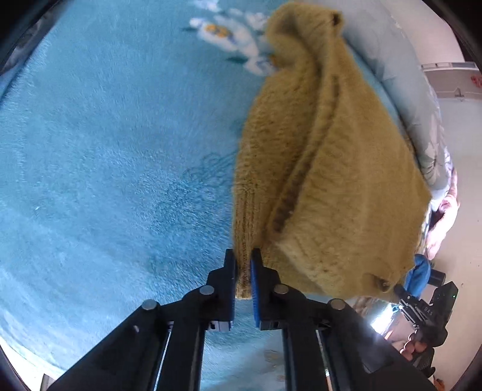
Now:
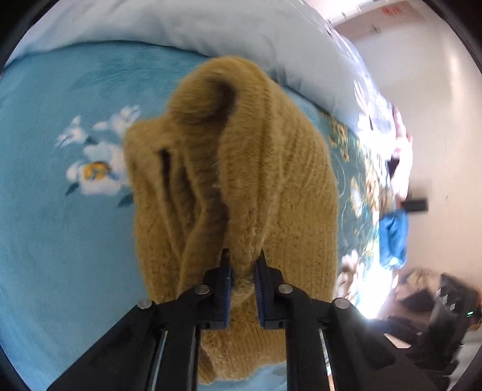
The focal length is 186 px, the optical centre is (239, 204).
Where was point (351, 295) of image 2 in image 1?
hidden
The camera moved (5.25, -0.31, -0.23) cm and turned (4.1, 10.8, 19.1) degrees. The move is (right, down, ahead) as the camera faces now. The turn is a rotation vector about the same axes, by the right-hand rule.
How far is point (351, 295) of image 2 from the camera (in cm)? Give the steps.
Same point in image 1: hidden, so can't triangulate
Depth ≈ 30.0 cm
